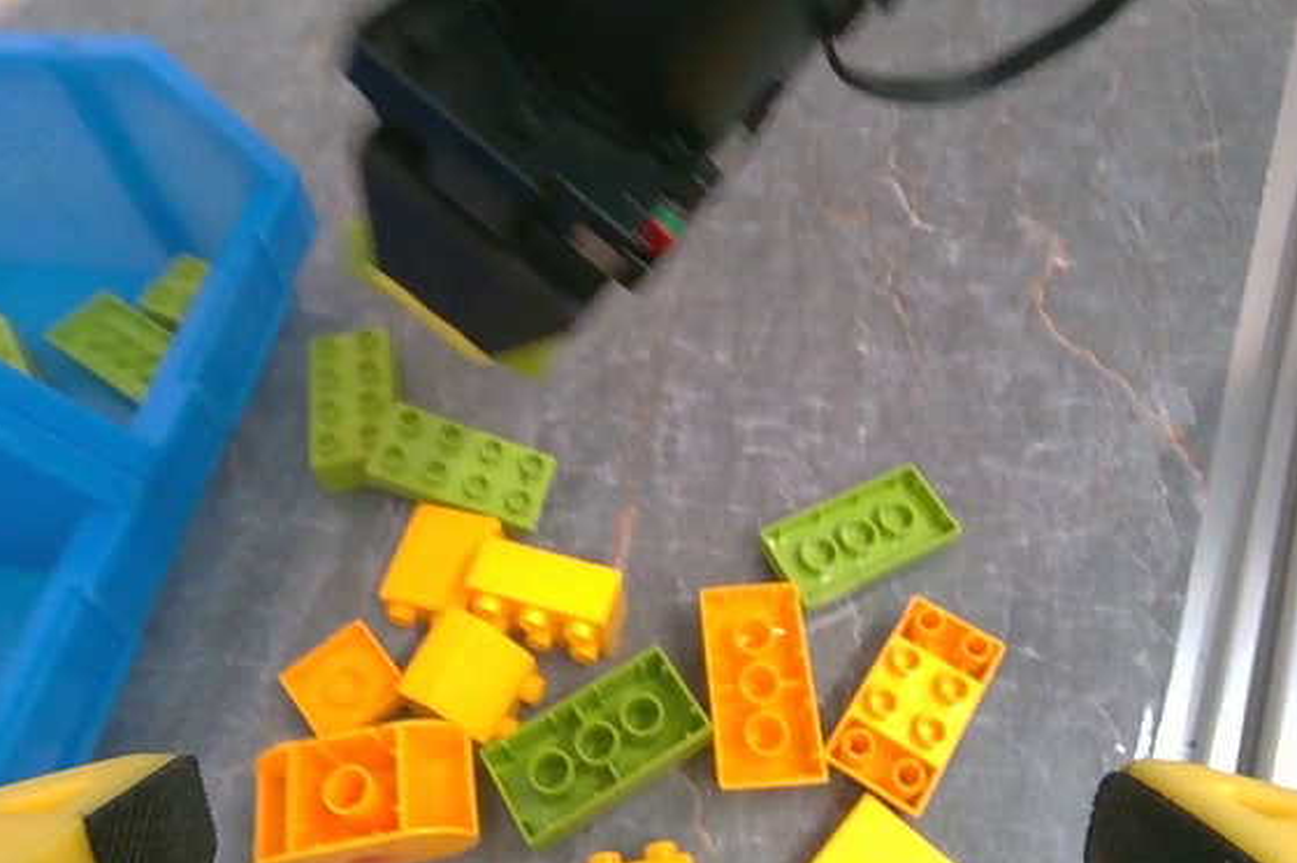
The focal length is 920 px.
If the orange lego located at (x=759, y=680) rolls and bumps the lime green brick located at (x=105, y=335), does the lime green brick located at (x=105, y=335) get pushed right or left as the camera sees it?
Left.

Treated as a south-up map, would the orange lego located at (x=759, y=680) lie to the north of the lime green brick located at (x=105, y=335)?
Yes.

Swinging the camera to the left, is the lime green brick located at (x=105, y=335) lost from view earlier or later than the middle of the current shot?
Later.

